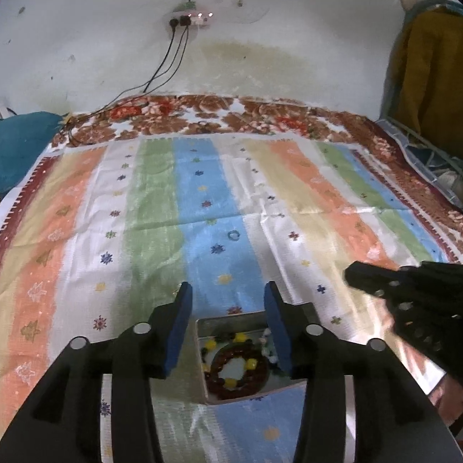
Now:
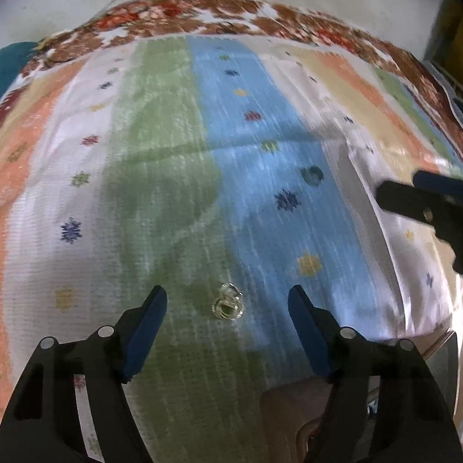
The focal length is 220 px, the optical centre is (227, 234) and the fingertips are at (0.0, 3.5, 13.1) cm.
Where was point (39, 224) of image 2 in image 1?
[87, 253]
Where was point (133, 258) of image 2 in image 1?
[138, 272]
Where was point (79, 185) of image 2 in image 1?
[110, 237]
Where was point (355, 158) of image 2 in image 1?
[265, 223]
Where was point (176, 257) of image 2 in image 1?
[158, 274]
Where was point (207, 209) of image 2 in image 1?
[175, 253]
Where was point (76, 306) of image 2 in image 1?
[107, 289]
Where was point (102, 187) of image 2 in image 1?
[123, 239]
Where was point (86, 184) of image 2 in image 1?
[114, 237]
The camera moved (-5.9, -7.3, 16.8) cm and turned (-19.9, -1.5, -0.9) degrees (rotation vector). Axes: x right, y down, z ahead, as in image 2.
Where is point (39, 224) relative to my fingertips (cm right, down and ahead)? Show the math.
Match in image 1: (87, 253)
Lens distortion: too large to triangulate
Estimated depth ≈ 14.6 cm
Right of the camera ≈ -17.2 cm
Down from the camera ≈ -0.9 cm
From the fingertips = (right, down, depth) − fingertips = (-17.2, -0.9, 14.6) − (0.0, 3.5, 13.1) = (-17.2, -4.4, 1.5) cm
Between the fingers? no
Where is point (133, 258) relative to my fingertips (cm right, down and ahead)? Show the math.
Match in image 1: (138, 272)
Lens distortion: small
With the camera's turn undone = (138, 272) rotated by (19.9, 1.5, 0.9) degrees = (145, 193)
Parallax in y = 193 − 258 = -65 px
Pixels from centre = 193 − 234 = -41 px
Depth = (focal length × move down − pixels from centre × move ahead) / parallax = (220 × (-7.3) − (-41) × 16.8) / (-65) = (-1606 − (-688.8)) / (-65) = -917.2 / (-65) = 14.1 cm
Right of the camera ≈ -6.6 cm
Down from the camera ≈ 1.6 cm
From the fingertips = (right, down, depth) − fingertips = (-6.6, 1.6, 14.1) − (0.0, 3.5, 13.1) = (-6.6, -1.9, 1.0) cm
Between the fingers? no
